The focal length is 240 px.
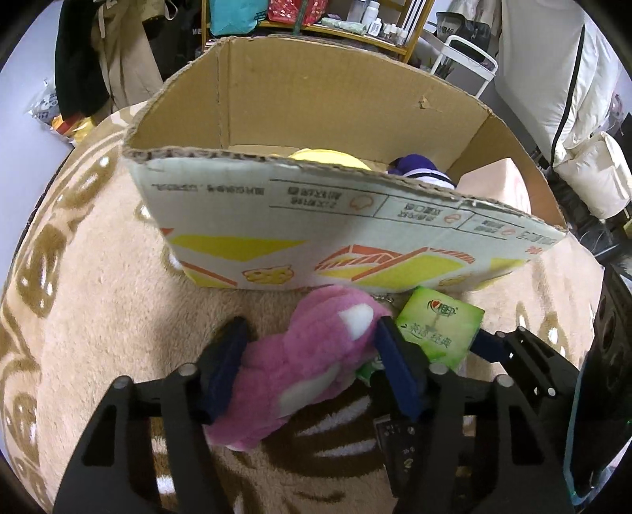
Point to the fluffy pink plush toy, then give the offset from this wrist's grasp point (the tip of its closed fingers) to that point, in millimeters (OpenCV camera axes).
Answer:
(300, 356), offset (-5, 6, -35)

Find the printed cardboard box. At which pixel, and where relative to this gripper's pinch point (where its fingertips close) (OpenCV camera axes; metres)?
(356,245), offset (0.018, -0.040, -0.030)

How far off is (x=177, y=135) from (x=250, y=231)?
5.9 cm

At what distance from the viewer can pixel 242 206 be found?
0.073 m

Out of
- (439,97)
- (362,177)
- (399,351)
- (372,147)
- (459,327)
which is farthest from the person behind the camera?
(372,147)

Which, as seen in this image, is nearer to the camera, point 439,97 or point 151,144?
point 151,144

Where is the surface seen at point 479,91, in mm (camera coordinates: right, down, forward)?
(520, -520, 488)

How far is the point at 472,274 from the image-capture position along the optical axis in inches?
5.67

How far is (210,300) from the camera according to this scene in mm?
143

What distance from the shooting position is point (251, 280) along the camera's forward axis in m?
0.134

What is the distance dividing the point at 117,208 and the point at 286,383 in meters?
0.194

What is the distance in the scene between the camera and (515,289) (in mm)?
208

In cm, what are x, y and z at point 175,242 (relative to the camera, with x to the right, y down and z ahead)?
(-5.8, -0.6, 9.2)

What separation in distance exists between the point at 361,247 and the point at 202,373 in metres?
0.079

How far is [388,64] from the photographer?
0.445 ft

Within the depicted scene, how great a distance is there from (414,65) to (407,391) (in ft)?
3.164

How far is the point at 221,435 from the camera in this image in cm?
7.5

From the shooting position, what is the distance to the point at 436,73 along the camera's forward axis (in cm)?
63.8

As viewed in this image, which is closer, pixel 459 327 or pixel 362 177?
pixel 362 177
